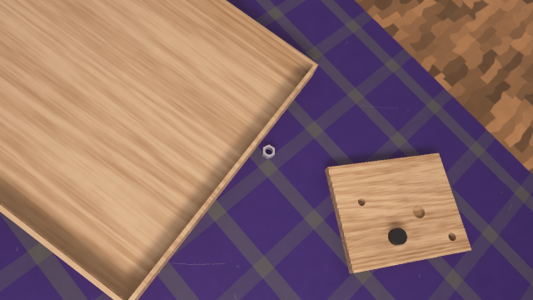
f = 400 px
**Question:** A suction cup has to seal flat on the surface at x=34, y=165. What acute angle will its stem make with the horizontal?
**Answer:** Approximately 90°

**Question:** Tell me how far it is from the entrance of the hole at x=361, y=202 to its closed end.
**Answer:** Approximately 0.5 centimeters

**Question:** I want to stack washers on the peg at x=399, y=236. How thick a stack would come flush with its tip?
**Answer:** Approximately 0.6 centimeters

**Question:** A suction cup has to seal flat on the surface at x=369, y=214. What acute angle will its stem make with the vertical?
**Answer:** Approximately 0°

